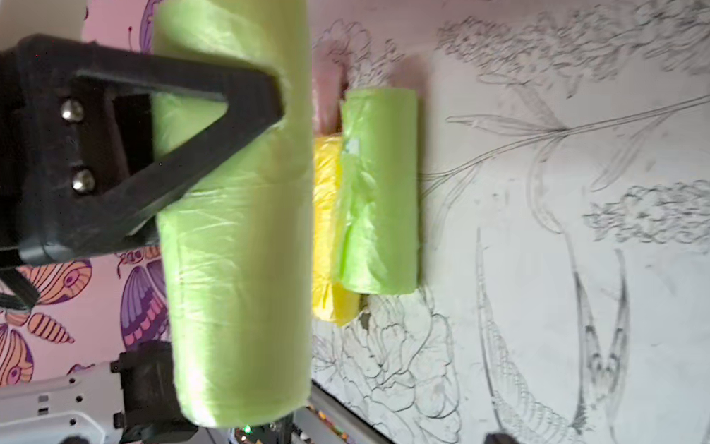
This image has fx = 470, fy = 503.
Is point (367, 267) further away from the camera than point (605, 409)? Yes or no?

yes

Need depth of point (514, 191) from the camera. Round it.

0.30m

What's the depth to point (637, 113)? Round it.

0.25m

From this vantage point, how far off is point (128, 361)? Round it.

0.44m

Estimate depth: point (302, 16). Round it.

0.16m

